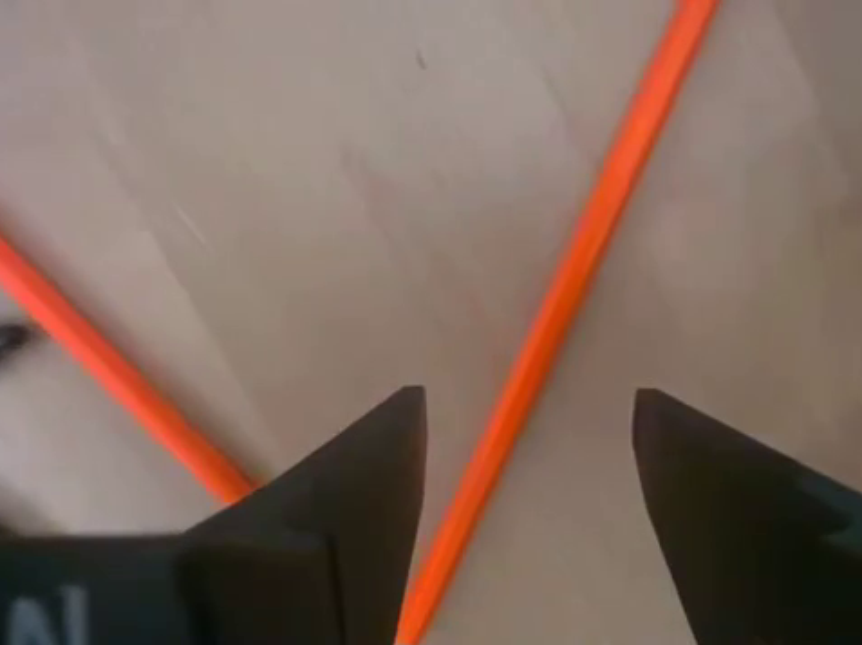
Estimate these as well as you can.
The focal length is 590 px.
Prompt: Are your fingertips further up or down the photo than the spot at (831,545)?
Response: up

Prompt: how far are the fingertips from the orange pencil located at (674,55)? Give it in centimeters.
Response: 8.0

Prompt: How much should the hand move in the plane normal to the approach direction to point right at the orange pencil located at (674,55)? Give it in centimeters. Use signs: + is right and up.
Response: 2.9, 6.5

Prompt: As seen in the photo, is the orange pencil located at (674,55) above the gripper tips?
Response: yes

